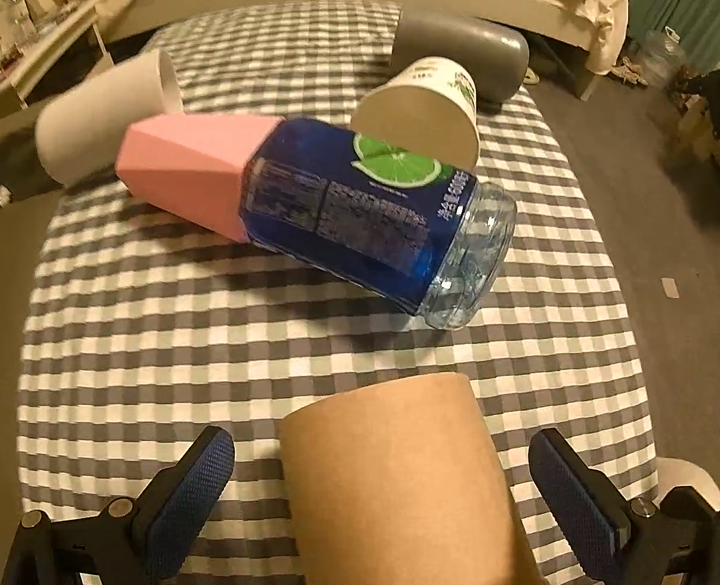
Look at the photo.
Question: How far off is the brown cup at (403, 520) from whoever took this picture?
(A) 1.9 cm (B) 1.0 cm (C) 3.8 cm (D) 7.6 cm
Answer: D

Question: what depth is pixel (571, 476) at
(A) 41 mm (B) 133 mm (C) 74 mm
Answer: C

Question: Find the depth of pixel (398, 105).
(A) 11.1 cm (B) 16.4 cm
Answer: B

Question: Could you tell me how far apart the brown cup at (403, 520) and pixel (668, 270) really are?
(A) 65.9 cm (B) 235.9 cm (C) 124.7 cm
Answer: C

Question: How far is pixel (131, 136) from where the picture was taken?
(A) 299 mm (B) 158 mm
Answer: B

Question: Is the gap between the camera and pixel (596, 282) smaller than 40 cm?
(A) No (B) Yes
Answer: B

